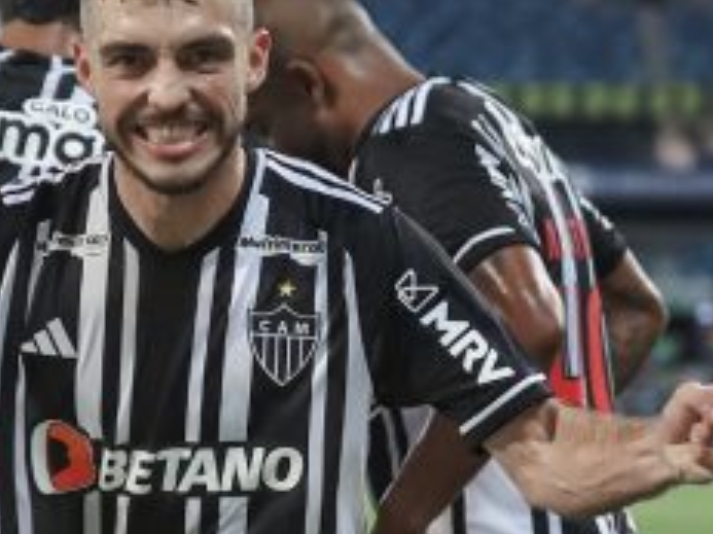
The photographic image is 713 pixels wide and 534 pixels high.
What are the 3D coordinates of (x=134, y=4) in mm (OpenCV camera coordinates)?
(-296, -350, 6126)

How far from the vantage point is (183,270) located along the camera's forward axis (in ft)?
21.1

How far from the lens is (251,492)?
6.36 meters

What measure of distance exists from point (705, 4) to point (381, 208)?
74.0m

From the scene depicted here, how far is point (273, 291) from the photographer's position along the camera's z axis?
21.1 ft

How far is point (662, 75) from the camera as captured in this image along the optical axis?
7830cm

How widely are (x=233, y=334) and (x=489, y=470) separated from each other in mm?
1654

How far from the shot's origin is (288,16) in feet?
26.9

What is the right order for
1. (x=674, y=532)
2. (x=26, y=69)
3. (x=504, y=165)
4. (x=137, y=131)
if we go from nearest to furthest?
(x=137, y=131), (x=504, y=165), (x=26, y=69), (x=674, y=532)

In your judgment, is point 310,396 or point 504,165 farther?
point 504,165

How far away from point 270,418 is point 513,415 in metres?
0.34

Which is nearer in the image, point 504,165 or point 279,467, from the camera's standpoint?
point 279,467

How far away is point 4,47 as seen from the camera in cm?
925

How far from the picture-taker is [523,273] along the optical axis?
7.34m

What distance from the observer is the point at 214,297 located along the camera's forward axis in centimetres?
642

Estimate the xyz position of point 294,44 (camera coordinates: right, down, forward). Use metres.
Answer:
(-0.11, -0.40, 8.21)

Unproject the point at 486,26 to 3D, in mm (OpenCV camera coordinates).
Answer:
(2203, -4097, 78484)

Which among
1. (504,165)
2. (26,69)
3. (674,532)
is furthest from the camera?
(674,532)

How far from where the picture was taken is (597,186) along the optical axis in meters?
77.3

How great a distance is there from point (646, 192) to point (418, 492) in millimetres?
71443

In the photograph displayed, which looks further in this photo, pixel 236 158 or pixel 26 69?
pixel 26 69

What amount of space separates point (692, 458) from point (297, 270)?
68 centimetres

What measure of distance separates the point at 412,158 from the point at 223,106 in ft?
4.94
